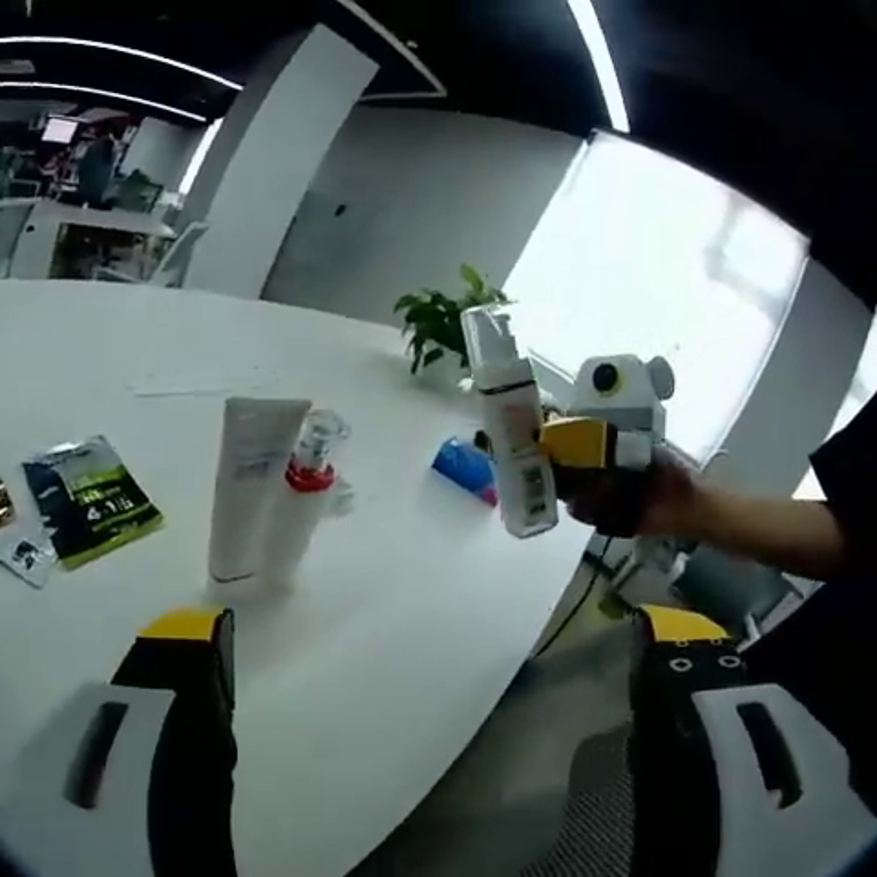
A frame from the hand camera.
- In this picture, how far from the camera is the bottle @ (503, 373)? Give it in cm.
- The bottle @ (503, 373) sits about 18.5cm away.
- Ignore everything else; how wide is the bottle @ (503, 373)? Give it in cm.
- Close to 2.9cm.
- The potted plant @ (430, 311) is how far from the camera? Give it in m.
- Approximately 1.062m.
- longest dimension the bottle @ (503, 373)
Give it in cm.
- My estimate is 12.1cm.
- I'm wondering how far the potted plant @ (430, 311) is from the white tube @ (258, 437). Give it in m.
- Roughly 0.927m.
